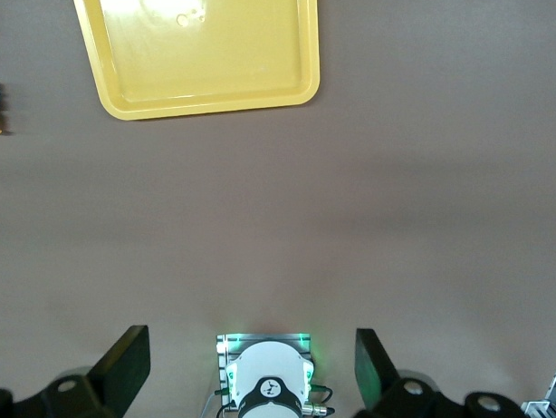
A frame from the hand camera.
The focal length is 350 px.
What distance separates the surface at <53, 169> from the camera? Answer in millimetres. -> In this image, the depth of the surface at <53, 169> is roughly 593 mm.
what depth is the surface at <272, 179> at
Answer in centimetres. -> In this image, the depth of the surface at <272, 179> is roughly 60.6 cm.
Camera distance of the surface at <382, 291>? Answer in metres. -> In this image, the depth of the surface at <382, 291> is roughly 0.699 m.
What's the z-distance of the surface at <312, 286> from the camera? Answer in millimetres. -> Measured from the camera, the surface at <312, 286> is 690 mm away.
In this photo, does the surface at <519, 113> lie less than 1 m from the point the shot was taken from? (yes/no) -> yes
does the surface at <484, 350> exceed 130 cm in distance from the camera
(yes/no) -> no
